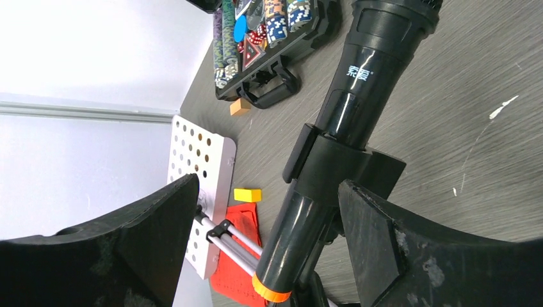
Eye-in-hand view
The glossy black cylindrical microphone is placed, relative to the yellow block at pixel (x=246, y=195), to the right in this shot.
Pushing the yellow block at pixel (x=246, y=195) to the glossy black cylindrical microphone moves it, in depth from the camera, closer
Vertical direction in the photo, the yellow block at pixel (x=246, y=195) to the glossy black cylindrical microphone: up.
